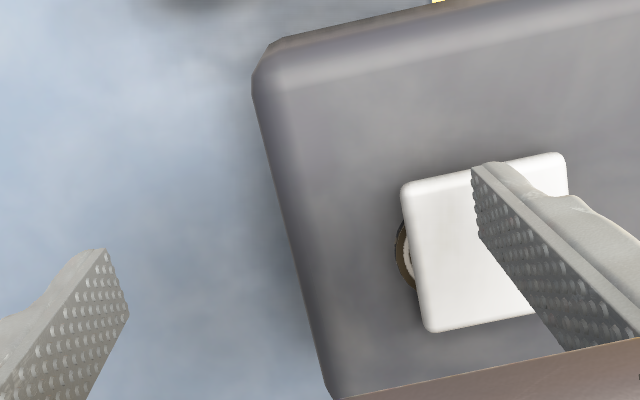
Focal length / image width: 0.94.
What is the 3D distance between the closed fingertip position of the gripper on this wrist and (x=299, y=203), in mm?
45

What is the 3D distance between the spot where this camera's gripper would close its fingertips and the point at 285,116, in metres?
0.054

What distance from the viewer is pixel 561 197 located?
0.143 metres

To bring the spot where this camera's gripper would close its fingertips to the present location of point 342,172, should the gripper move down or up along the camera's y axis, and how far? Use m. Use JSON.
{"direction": "up", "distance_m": 0.023}

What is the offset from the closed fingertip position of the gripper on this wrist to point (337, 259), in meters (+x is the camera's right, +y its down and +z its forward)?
(0.014, 0.010, 0.050)

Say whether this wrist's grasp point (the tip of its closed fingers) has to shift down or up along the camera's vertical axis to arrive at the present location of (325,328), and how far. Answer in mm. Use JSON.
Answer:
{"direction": "down", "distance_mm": 39}

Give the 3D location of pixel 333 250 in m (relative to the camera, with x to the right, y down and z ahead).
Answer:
(0.005, 0.019, 0.234)

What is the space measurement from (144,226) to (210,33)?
10.9 cm

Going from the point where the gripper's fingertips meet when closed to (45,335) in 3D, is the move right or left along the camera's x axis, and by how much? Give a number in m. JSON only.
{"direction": "left", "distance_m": 0.055}

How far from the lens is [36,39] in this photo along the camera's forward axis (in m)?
0.295

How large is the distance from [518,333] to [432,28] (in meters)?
0.127

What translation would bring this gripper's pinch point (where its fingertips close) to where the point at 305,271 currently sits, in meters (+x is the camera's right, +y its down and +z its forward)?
(0.002, 0.015, 0.056)

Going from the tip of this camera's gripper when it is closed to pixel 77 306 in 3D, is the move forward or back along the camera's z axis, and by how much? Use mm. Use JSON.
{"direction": "back", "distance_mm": 29}

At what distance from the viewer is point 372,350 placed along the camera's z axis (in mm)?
249

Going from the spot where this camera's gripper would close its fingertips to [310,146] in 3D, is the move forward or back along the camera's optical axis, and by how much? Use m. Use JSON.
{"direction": "forward", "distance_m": 0.035}

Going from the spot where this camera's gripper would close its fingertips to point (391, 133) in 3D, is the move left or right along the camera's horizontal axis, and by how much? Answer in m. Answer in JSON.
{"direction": "right", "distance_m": 0.034}

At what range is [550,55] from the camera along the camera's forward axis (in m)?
0.213

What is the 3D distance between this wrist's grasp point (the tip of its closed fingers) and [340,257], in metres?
0.053

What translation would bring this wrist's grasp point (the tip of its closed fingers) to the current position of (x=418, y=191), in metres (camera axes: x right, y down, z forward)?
(0.042, -0.016, 0.029)
